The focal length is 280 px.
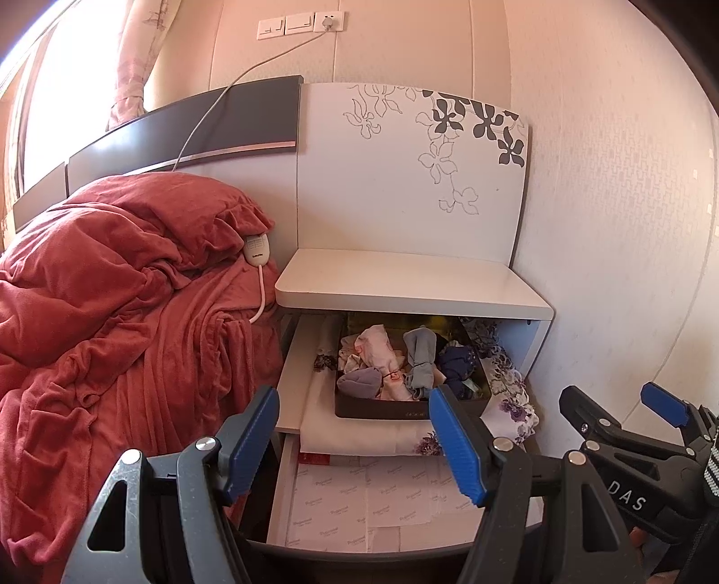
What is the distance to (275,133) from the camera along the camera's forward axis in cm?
50.3

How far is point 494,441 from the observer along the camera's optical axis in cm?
7.9

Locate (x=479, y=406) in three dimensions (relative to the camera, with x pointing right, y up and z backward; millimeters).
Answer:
(222, -172, -439)

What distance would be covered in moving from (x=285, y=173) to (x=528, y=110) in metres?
0.648

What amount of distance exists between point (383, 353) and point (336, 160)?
1.372 feet

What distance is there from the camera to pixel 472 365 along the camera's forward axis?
1.508 feet

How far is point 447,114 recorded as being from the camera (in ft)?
1.582

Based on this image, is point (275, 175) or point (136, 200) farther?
point (275, 175)

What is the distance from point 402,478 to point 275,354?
14.09 inches

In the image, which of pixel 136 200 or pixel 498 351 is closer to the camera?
pixel 136 200

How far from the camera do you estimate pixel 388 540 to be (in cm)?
35.9

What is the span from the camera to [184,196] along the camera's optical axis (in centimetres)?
40.9

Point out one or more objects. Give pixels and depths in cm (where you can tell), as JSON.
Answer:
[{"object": "plush red blanket", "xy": [99, 315]}, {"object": "smooth white oval controller", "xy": [257, 249], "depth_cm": 53.3}]

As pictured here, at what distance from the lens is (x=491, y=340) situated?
2.055 feet

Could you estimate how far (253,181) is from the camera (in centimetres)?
56.0

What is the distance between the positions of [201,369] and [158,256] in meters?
0.197

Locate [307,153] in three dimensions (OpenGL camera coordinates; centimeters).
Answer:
(-10.5, 34.5, -53.3)
